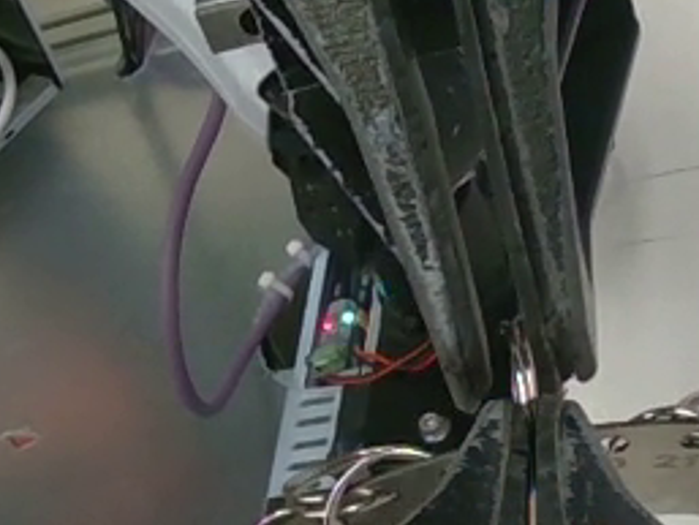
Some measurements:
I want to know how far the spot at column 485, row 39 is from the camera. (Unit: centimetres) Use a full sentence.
The distance between the lens and the spot at column 485, row 39 is 16.3 cm.
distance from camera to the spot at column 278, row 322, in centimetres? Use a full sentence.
The spot at column 278, row 322 has a depth from the camera of 60.7 cm.
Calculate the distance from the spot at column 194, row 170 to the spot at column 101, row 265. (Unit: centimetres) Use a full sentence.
The 3D distance between the spot at column 194, row 170 and the spot at column 101, row 265 comes to 7.5 cm.
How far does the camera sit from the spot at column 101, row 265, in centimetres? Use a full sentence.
The distance from the camera to the spot at column 101, row 265 is 70.2 cm.
